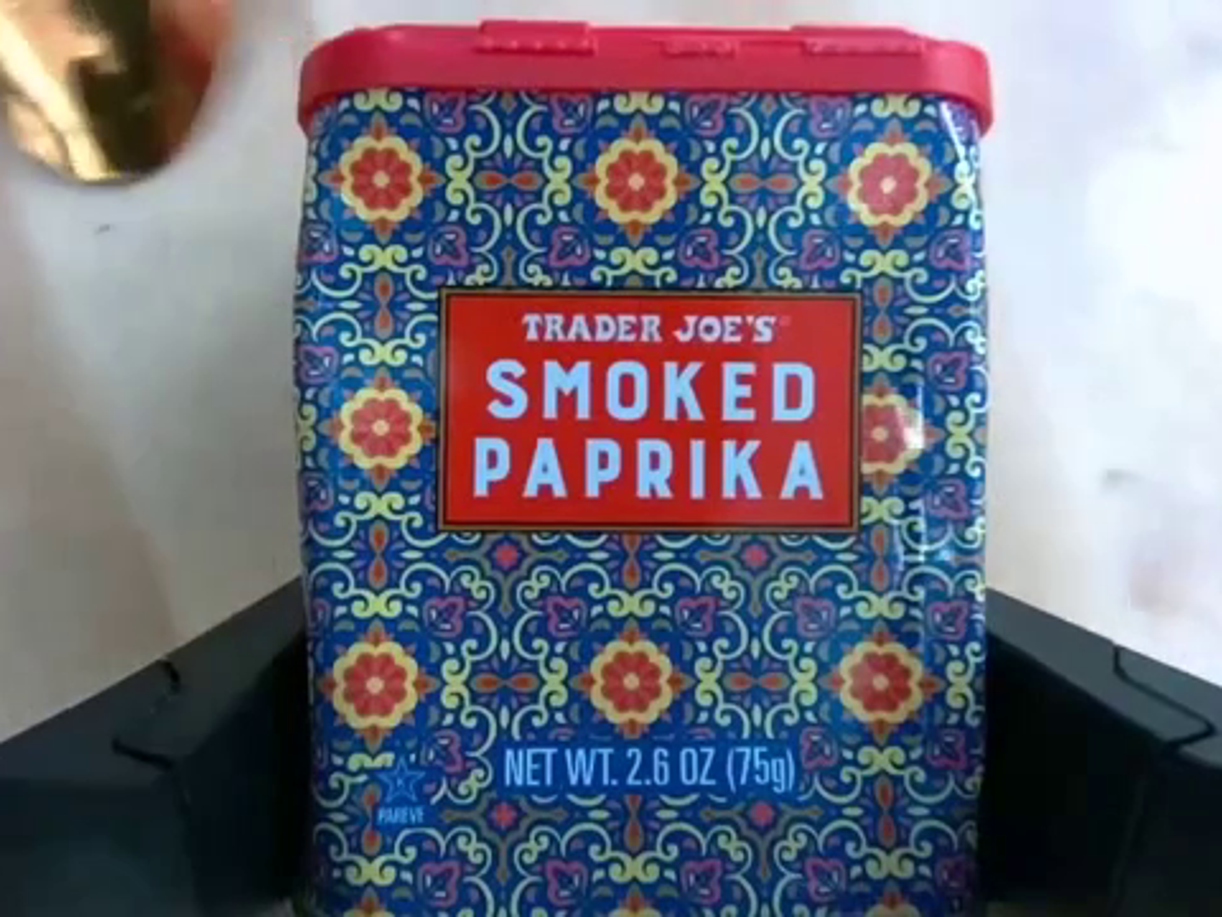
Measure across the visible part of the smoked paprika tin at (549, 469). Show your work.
Physical size ~ 6.0 cm
Edge pixels: (302, 467), (982, 473)
Size in the image = sqrt((982 - 302)**2 + (473 - 467)**2) = 680 px
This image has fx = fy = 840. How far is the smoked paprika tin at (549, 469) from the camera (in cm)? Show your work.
Distance = focal length * physical size / size in the image = 840 * 6.0 / 680 = 7.4 cm
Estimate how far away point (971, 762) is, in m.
0.073
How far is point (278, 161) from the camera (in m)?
0.121
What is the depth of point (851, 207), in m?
0.074
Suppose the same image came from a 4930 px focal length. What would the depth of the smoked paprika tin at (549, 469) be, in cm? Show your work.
Distance = focal length * physical size / size in the image = 4930 * 6.0 / 680 = 43.5 cm
